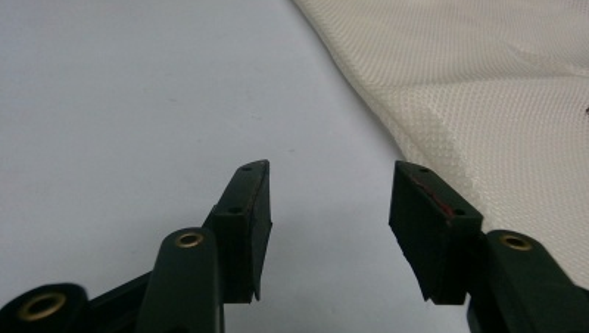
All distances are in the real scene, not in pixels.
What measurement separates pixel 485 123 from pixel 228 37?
18.5 centimetres

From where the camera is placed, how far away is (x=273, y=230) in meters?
0.150

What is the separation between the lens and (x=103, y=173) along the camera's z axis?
15.7cm

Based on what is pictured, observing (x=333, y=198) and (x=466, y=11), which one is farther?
(x=466, y=11)

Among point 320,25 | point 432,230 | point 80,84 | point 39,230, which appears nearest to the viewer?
point 432,230

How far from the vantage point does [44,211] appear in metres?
0.142

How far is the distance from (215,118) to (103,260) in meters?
0.092

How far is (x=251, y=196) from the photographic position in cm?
8.1

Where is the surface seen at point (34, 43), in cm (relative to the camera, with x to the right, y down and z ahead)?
(-16.6, -7.9, 20.7)

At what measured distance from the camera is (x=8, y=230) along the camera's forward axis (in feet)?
0.442

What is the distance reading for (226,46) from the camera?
0.231 metres

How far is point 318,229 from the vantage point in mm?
153

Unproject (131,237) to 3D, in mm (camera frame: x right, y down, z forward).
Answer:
(-71, 31, 139)

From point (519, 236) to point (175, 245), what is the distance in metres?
0.074

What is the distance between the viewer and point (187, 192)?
0.156 m

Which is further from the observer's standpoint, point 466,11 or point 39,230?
point 466,11

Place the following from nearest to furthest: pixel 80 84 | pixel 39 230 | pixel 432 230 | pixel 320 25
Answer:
pixel 432 230 → pixel 39 230 → pixel 80 84 → pixel 320 25

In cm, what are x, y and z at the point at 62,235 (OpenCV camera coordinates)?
(-9.9, 2.9, 13.6)

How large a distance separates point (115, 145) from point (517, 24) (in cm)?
36.9

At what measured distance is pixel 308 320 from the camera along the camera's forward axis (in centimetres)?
12.8

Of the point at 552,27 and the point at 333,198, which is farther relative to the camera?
the point at 552,27

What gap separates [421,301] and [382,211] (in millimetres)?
45
